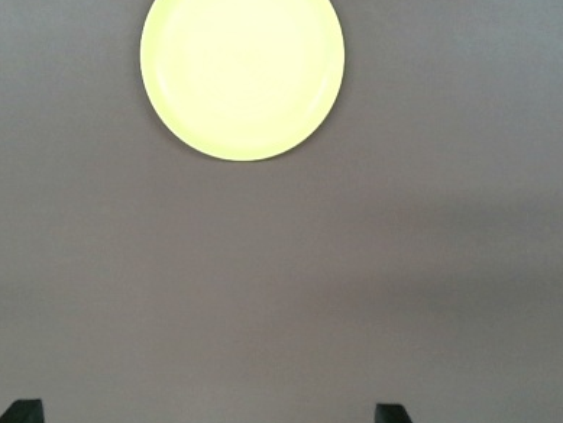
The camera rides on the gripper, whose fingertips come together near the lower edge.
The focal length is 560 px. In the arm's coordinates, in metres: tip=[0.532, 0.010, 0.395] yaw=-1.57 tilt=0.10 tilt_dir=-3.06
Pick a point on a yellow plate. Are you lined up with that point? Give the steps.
Yellow plate: pixel (240, 45)
Going straight down, the gripper lands at: (233, 190)
Gap right in the picture ≈ 0.010 m
Gap up in the picture ≈ 0.135 m
Picture right, in the arm's axes = (cos(yaw), sin(yaw)) = (cos(-1.57), sin(-1.57)) = (0.001, -1.000)
Picture up, in the arm's axes = (-sin(yaw), cos(yaw)) = (1.000, 0.001)
Move = gap right * picture right + gap up * picture up = 0.010 * (0.001, -1.000) + 0.135 * (1.000, 0.001) = (0.135, -0.010) m
Target = tip + move = (0.532, 0.010) + (0.135, -0.010) = (0.667, 0.000) m
Distance to move = sqrt(0.135^2 + (-0.010)^2) = 0.135 m
Lined up (within 0.02 m)? 0.135 >= 0.02, so no
